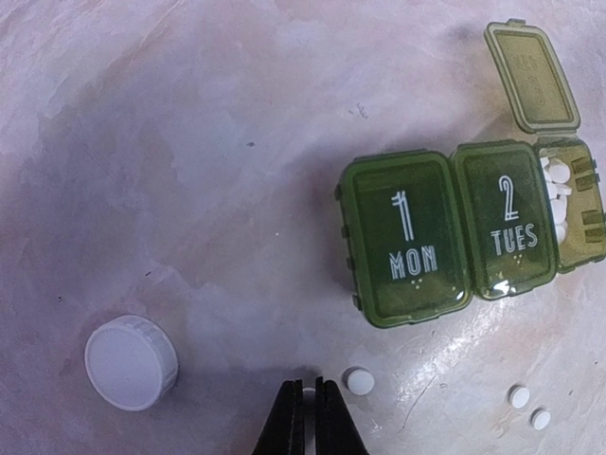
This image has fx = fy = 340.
what correction lines the end effector up with the white cap near column 131, row 362? horizontal and vertical
Roughly is fine.

Left 52 mm, up 14 mm

From the tips of the fingers, how far is it to the dark green container strip near column 440, row 229? Roughly is fine.

62 mm

